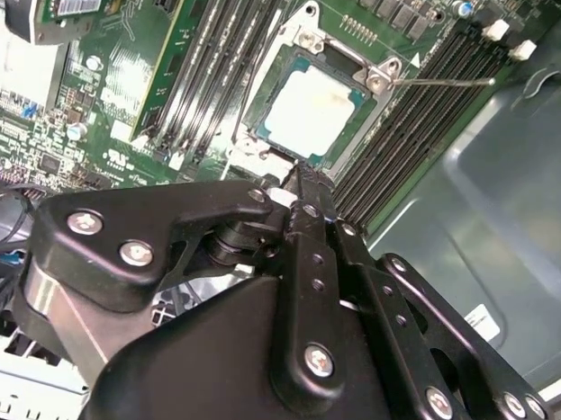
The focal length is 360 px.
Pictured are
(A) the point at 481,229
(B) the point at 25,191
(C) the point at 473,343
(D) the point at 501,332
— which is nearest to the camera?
(C) the point at 473,343

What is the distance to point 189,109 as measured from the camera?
212mm

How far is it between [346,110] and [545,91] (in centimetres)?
10.3

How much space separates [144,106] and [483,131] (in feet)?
0.641

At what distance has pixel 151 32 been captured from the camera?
0.630 ft

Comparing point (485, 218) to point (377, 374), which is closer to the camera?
point (377, 374)

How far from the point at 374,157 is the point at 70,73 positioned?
18.9cm

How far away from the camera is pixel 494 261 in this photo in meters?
0.166

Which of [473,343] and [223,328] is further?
[473,343]

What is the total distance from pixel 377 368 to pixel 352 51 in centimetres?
17.1

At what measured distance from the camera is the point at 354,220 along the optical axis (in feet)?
0.837

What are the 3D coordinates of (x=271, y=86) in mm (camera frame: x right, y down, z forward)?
(-5, -71, 205)

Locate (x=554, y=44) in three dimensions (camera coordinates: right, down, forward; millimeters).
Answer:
(146, -88, 187)

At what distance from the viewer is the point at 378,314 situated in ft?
0.274

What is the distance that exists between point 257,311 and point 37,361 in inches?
8.90

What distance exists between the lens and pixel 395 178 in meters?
0.239

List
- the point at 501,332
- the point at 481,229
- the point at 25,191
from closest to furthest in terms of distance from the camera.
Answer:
the point at 501,332, the point at 481,229, the point at 25,191

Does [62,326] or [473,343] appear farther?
[473,343]

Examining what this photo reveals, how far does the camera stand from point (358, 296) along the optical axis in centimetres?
9.5

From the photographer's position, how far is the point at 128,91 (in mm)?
209

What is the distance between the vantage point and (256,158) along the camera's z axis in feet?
0.747

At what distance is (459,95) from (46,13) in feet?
0.682

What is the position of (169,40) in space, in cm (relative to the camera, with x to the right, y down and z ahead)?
(-5.2, -8.0, 16.7)
